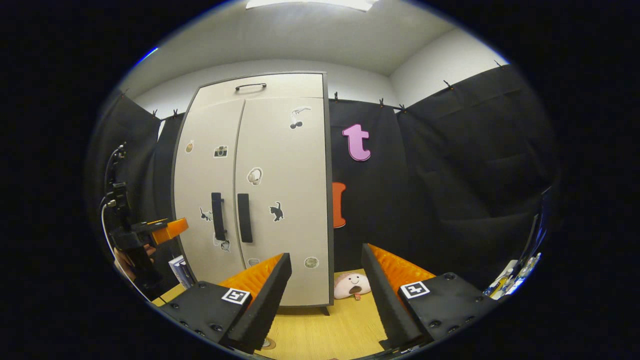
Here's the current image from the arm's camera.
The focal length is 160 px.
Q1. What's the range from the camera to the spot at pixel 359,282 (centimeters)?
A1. About 66.7 centimeters

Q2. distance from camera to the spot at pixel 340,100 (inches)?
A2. About 39.6 inches

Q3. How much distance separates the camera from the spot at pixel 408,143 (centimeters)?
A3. About 95.1 centimeters

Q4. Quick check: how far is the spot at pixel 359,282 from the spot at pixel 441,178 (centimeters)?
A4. About 79.7 centimeters

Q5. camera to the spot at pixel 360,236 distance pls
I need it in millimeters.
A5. About 947 millimeters

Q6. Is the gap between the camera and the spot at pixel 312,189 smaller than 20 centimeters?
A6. No

